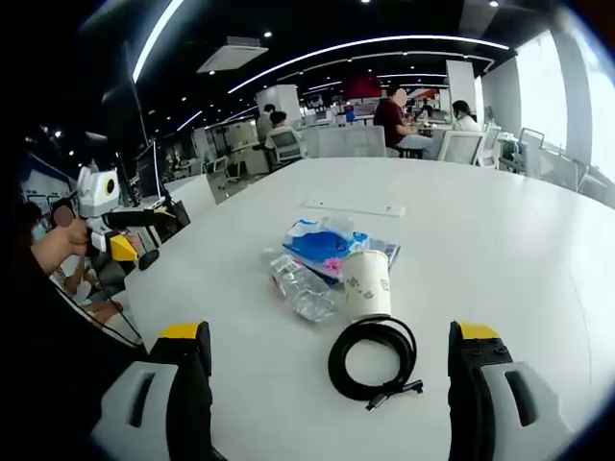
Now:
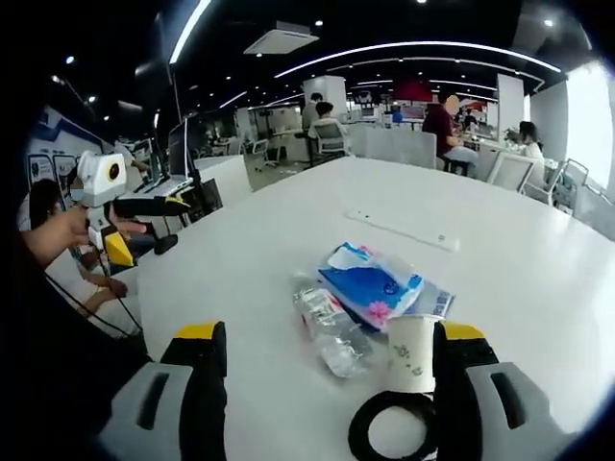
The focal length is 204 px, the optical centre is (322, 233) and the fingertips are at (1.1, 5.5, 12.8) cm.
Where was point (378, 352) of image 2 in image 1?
[340, 299]
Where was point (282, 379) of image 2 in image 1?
[263, 334]
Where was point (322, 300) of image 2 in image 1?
[286, 261]
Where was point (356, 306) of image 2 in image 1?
[315, 264]
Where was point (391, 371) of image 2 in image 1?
[349, 302]
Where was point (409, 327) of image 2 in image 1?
[355, 262]
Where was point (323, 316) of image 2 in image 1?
[288, 272]
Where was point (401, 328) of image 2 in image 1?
[348, 265]
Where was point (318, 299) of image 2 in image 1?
[283, 261]
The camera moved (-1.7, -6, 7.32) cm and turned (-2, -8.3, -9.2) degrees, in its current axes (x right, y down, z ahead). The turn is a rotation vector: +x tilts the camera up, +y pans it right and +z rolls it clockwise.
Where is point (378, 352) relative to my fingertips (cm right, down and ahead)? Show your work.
Match in image 1: (340, 299)
Lens distortion: too large to triangulate
Depth by eye ~ 22.9 cm
Right of the camera ~ 7.3 cm
Down from the camera ~ 15.8 cm
Offset = (right, down, depth) - fingertips = (7.3, 15.8, 22.9) - (1.1, 5.5, 12.8) = (6.2, 10.3, 10.1) cm
Between the fingers? no
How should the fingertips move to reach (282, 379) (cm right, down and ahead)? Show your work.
Match in image 1: (263, 334)
Lens distortion: too large to triangulate
Depth by eye ~ 20.8 cm
Right of the camera ~ -5.2 cm
Down from the camera ~ 18.8 cm
Offset = (right, down, depth) - fingertips = (-5.2, 18.8, 20.8) - (1.1, 5.5, 12.8) = (-6.3, 13.3, 8.0) cm
Between the fingers? no
